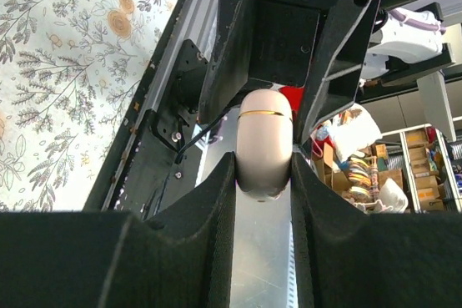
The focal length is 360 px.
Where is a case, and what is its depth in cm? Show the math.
Location: (264, 141)
Opposite edges: (263, 88), (263, 200)
Span in pixels = 200 - 88 = 112 px
Physical span ≈ 4.3 cm
Distance = focal length * physical span / span in pixels = 360 * 4.3 / 112 = 13.8 cm
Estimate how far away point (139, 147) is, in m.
0.448
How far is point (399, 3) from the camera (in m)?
0.270
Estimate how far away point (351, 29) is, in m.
0.176
